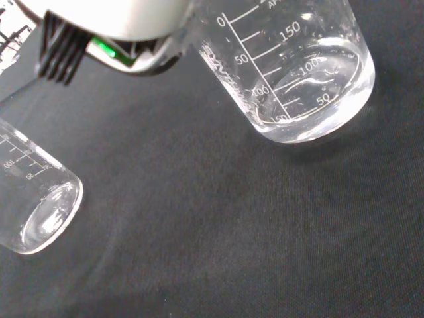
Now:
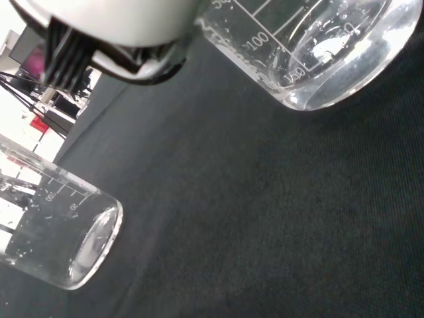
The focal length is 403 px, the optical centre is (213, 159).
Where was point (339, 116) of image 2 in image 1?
[303, 153]
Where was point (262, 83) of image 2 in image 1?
[249, 116]
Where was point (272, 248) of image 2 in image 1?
[245, 245]
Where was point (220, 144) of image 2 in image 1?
[193, 148]
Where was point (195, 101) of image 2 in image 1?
[163, 99]
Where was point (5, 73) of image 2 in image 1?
out of view
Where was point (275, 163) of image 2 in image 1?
[247, 178]
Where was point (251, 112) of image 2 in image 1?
[224, 127]
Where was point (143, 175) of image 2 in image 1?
[104, 157]
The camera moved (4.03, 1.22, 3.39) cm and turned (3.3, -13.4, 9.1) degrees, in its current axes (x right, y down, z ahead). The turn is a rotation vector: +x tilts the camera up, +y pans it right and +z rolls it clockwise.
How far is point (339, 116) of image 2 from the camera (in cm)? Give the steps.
In image 1: (303, 153)
Lens distortion: small
Without the rotation = (303, 153) rotated by (-3.3, 13.4, -9.1) degrees = (409, 153)
Disparity in x = 409 − 339 = 70 px
Pixels from centre = 409 − 213 = 196 px
Depth = (focal length × move right − pixels from centre × move ahead) ÷ disparity = (403 × 4.03 − 196 × 3.39) ÷ 70 = (1624.09 − 664.44) ÷ 70 = 959.65 ÷ 70 = 13.7 cm
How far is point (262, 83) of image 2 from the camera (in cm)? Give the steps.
In image 1: (249, 116)
Lens distortion: small
Without the rotation = (249, 116) rotated by (-3.3, 13.4, -9.1) degrees = (341, 125)
Disparity in x = 341 − 262 = 79 px
Pixels from centre = 341 − 213 = 128 px
Depth = (focal length × move right − pixels from centre × move ahead) ÷ disparity = (403 × 4.03 − 128 × 3.39) ÷ 79 = (1624.09 − 433.92) ÷ 79 = 1190.17 ÷ 79 = 15.1 cm
